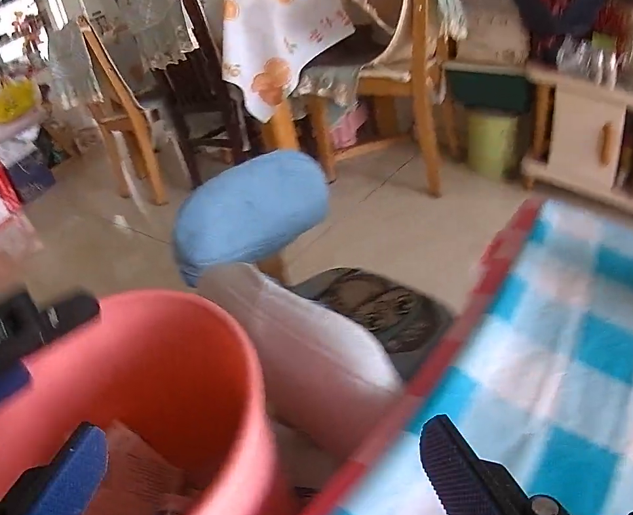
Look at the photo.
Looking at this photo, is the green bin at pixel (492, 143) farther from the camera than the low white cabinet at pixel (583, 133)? yep
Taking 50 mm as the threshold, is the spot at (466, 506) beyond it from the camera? yep
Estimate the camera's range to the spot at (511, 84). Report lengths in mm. 1167
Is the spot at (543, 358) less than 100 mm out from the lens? nope
